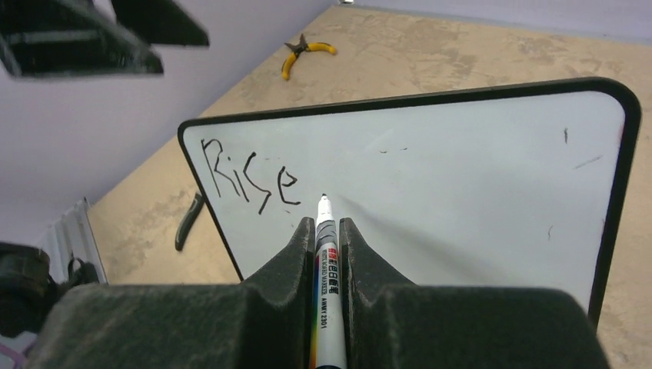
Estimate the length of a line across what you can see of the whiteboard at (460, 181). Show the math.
True size ≈ 29.5 cm
Edge pixels: (186, 155), (624, 197)
Size in the image = √((624 - 186)² + (197 - 155)²) = 440 px
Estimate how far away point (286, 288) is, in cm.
8.6
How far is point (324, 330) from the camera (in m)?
0.08
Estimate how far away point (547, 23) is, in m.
0.50
